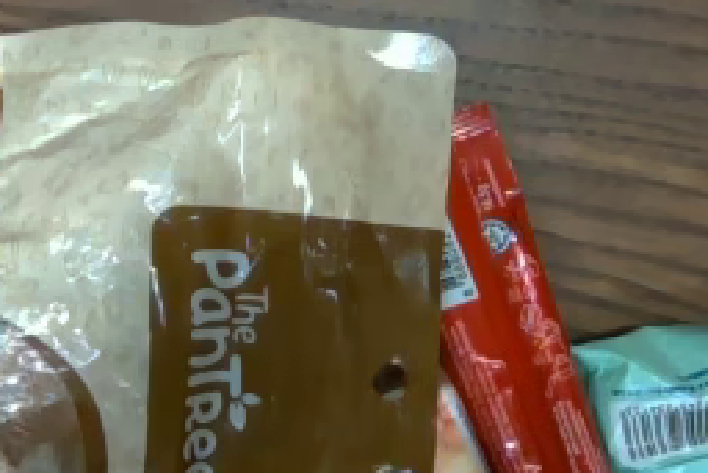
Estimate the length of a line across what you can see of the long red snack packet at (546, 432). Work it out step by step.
Real size ≈ 2.4 cm
Edge pixels: (486, 455), (587, 417)
Size in the image = √((587 - 486)² + (455 - 417)²) = 108 px
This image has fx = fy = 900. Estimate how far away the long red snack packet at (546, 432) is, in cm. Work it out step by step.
Distance = focal length × real size / size in the image = 900 × 2.4 / 108 = 20.0 cm
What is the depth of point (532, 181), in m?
0.214
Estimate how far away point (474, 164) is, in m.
0.201
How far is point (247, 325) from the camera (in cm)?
18.9
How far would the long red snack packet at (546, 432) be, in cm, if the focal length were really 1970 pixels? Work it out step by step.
Distance = focal length × real size / size in the image = 1970 × 2.4 / 108 = 43.8 cm
